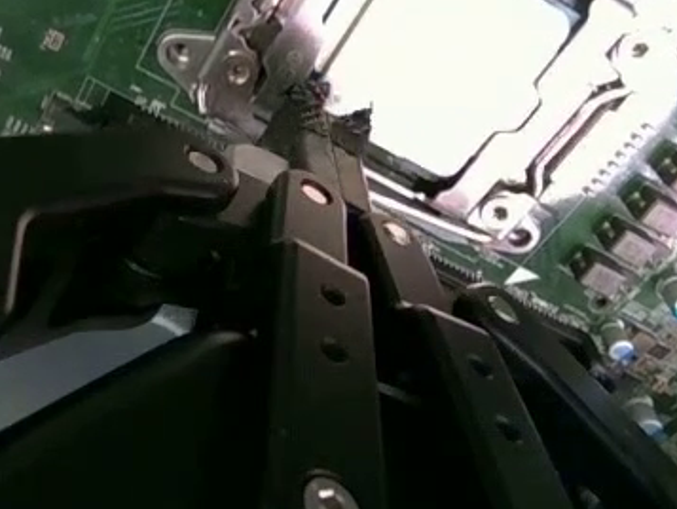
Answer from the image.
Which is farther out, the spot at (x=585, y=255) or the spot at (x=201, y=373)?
The spot at (x=585, y=255)
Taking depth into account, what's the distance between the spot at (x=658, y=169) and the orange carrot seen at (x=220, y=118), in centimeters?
Not in view
